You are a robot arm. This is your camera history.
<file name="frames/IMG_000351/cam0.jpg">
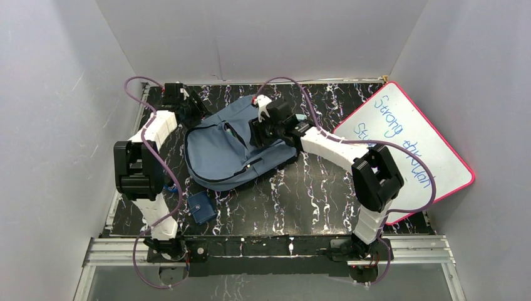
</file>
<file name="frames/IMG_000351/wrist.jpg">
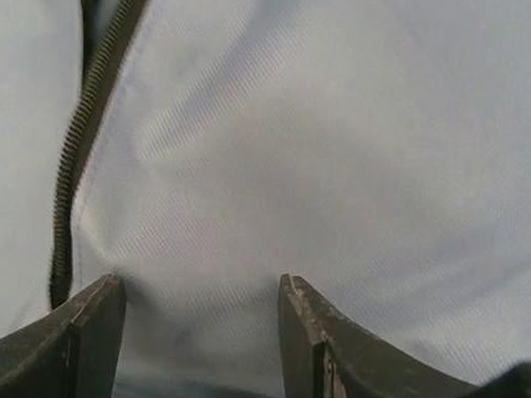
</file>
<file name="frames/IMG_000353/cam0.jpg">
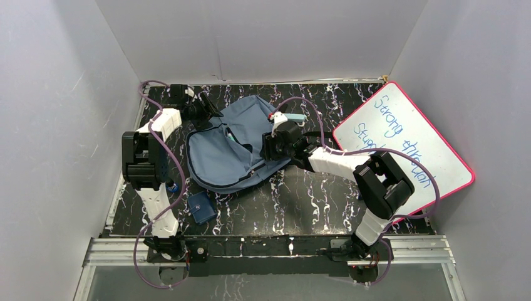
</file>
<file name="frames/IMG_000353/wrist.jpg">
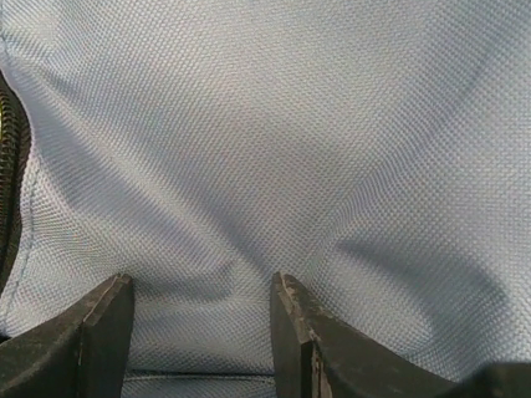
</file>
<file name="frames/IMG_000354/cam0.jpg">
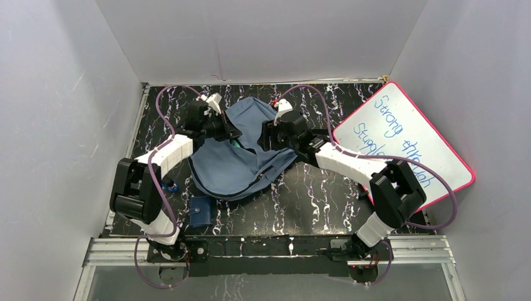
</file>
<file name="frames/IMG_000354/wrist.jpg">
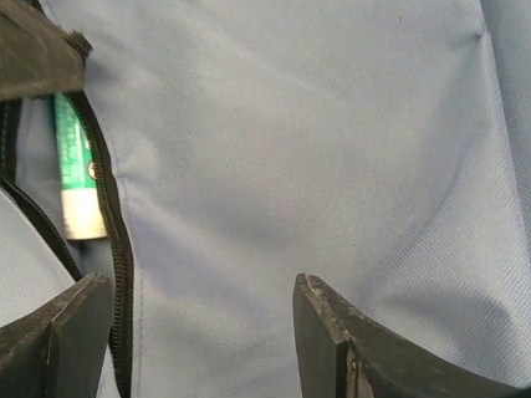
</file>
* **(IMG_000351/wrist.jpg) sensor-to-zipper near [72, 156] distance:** 14.5 centimetres
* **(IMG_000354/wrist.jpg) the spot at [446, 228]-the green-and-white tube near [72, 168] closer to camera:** the spot at [446, 228]
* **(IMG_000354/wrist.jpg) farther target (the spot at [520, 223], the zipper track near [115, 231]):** the zipper track near [115, 231]
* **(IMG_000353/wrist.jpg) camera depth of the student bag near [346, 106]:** 14.2 centimetres
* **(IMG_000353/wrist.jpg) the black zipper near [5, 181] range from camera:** 15.0 centimetres
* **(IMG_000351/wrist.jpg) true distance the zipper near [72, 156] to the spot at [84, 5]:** 4.4 centimetres
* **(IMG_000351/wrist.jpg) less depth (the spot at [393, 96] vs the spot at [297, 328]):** the spot at [297, 328]
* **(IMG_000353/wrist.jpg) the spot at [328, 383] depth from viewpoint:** 7.2 centimetres
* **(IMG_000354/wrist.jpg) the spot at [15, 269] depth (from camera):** 26.5 centimetres
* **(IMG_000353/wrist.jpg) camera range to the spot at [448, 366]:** 14.3 centimetres
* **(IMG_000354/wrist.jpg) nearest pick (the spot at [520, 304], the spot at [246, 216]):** the spot at [520, 304]
